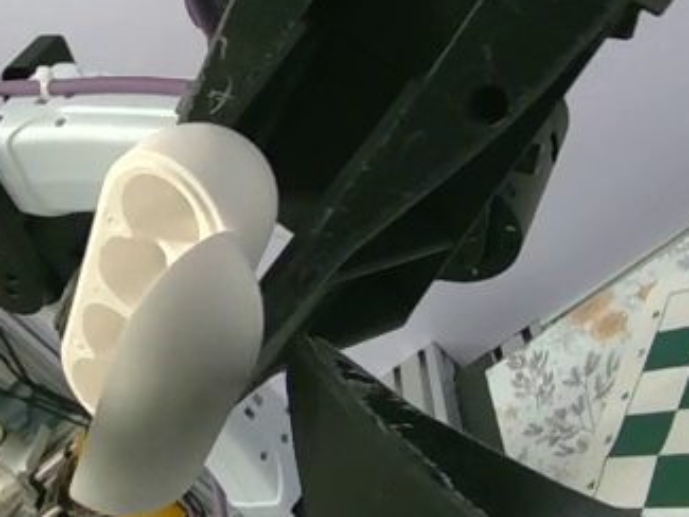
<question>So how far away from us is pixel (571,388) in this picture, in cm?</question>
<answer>About 72cm.</answer>
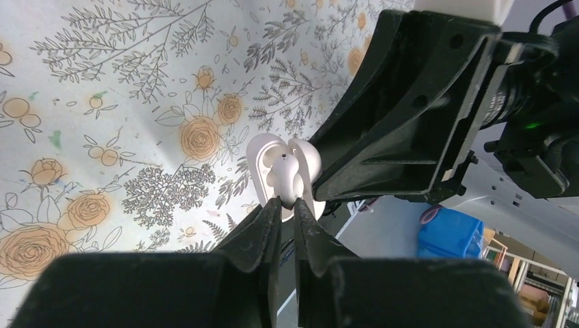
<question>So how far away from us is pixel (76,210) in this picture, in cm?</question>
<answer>About 22cm.</answer>
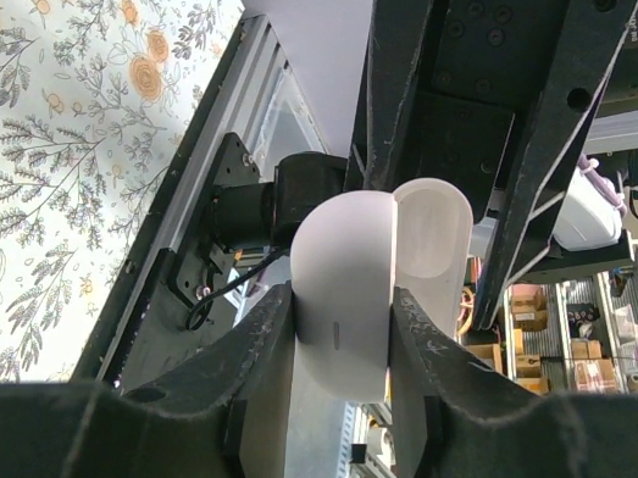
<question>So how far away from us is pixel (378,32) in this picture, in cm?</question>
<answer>About 17cm.</answer>
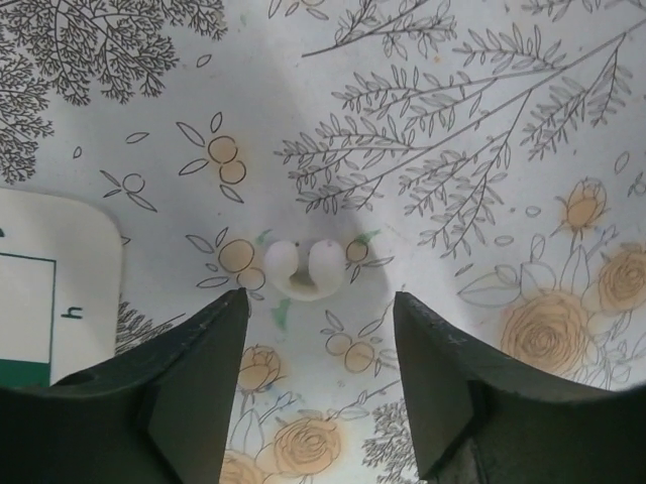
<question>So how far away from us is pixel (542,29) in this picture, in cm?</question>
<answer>About 15cm.</answer>
